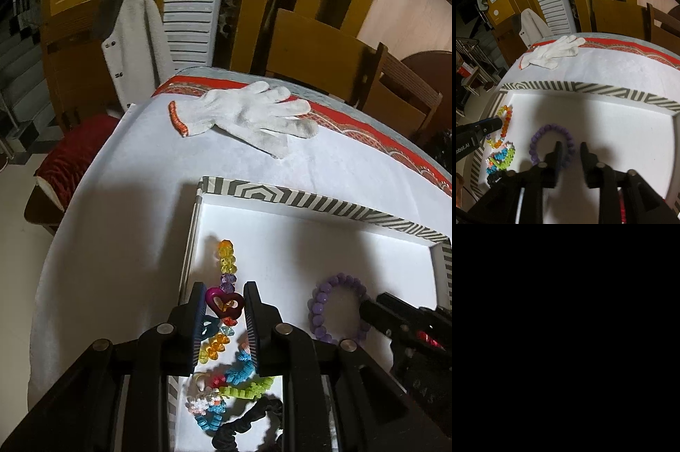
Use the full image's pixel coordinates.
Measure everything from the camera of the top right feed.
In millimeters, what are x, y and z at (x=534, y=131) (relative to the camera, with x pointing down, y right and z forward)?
(29, -51, 154)

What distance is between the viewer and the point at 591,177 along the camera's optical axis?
0.067 meters

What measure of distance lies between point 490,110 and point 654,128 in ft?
0.904

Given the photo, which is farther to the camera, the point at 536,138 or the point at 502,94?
the point at 502,94

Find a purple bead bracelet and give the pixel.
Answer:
(548, 128)

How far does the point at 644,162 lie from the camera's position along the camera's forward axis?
0.320 feet

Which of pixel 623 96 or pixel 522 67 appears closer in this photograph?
pixel 623 96

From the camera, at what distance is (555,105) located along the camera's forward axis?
16.6 cm

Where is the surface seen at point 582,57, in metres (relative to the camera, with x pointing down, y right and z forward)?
(-0.124, 0.033, 0.216)

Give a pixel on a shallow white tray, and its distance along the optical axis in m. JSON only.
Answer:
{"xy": [626, 96], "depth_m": 0.123}

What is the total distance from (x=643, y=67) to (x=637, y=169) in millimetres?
200

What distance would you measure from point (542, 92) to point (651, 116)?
0.180m

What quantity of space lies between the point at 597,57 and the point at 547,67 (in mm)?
113

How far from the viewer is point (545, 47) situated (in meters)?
0.261

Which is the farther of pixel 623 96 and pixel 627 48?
pixel 627 48

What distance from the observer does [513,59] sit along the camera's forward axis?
775 mm

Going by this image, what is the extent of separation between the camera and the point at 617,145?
11.8 cm

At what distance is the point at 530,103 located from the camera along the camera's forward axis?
0.181 meters

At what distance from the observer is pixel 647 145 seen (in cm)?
10.6
